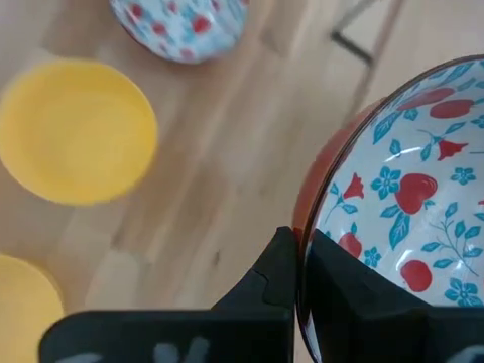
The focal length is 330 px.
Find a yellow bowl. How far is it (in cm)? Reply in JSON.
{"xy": [76, 126], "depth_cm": 30.3}
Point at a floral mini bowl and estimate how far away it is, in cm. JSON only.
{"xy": [443, 191], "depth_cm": 15.2}
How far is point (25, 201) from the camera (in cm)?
29.2
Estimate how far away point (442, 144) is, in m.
0.142
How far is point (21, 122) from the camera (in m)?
0.271
